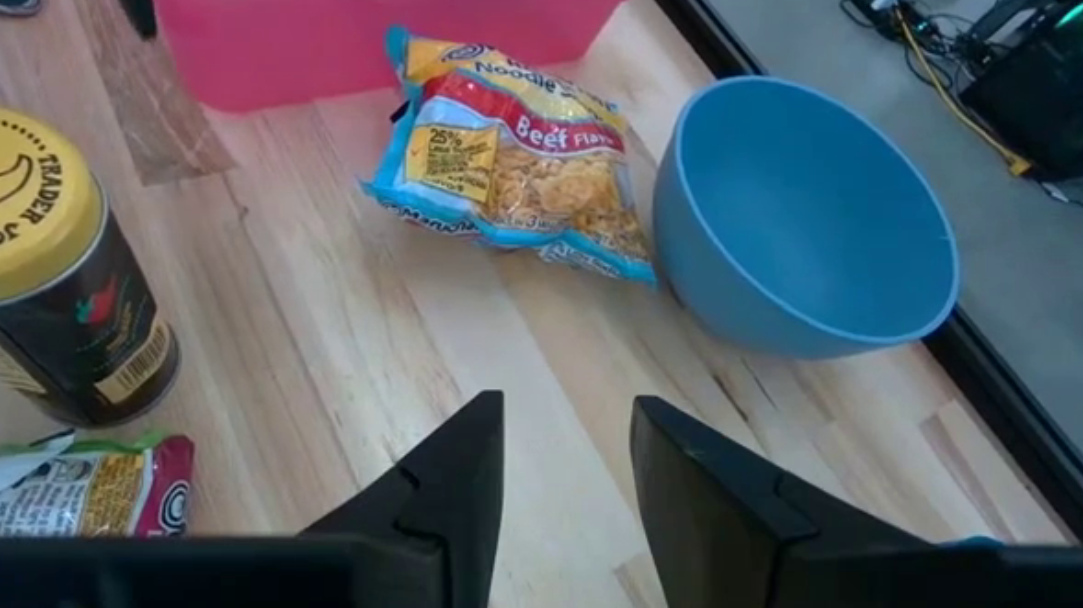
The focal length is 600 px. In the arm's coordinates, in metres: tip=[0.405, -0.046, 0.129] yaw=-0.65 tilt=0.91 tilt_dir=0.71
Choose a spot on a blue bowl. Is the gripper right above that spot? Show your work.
Blue bowl: at (806, 248)
Where the gripper would land: (445, 544)
Gap right in the image ≈ 0.192 m
Gap up in the image ≈ 0.164 m
Image right, in the arm's axes = (cos(yaw), sin(yaw)) = (cos(-0.65), sin(-0.65)) = (0.796, -0.605)
Image up, in the arm's axes = (-sin(yaw), cos(yaw)) = (0.605, 0.796)
Move = gap right × image right + gap up × image up = 0.192 × (0.796, -0.605) + 0.164 × (0.605, 0.796) = (0.252, 0.014) m
Target = tip + move = (0.405, -0.046) + (0.252, 0.014) = (0.657, -0.032) m
Length of the move = √(0.252² + 0.014²) = 0.252 m
Lined up (within 0.02 m)? 0.252 ≥ 0.02, so no
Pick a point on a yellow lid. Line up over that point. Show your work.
Yellow lid: at (13, 201)
Where the gripper would land: (445, 544)
Gap right in the image ≈ -0.120 m
Gap up in the image ≈ 0.050 m
Image right, in the arm's axes = (cos(yaw), sin(yaw)) = (cos(-0.65), sin(-0.65)) = (0.796, -0.605)
Image up, in the arm's axes = (-sin(yaw), cos(yaw)) = (0.605, 0.796)
Move = gap right × image right + gap up × image up = -0.120 × (0.796, -0.605) + 0.050 × (0.605, 0.796) = (-0.065, 0.112) m
Target = tip + move = (0.405, -0.046) + (-0.065, 0.112) = (0.340, 0.066) m
Length of the move = √((-0.065)² + 0.112²) = 0.129 m
Lined up to begin with (within 0.02 m)? 0.129 ≥ 0.02, so no
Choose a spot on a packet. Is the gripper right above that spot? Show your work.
Packet: at (504, 173)
Where the gripper would land: (445, 544)
Gap right in the image ≈ 0.008 m
Gap up in the image ≈ 0.146 m
Image right, in the arm's axes = (cos(yaw), sin(yaw)) = (cos(-0.65), sin(-0.65)) = (0.796, -0.605)
Image up, in the arm's axes = (-sin(yaw), cos(yaw)) = (0.605, 0.796)
Move = gap right × image right + gap up × image up = 0.008 × (0.796, -0.605) + 0.146 × (0.605, 0.796) = (0.095, 0.111) m
Target = tip + move = (0.405, -0.046) + (0.095, 0.111) = (0.500, 0.065) m
Length of the move = √(0.095² + 0.111²) = 0.146 m
Lined up (within 0.02 m)? 0.146 ≥ 0.02, so no
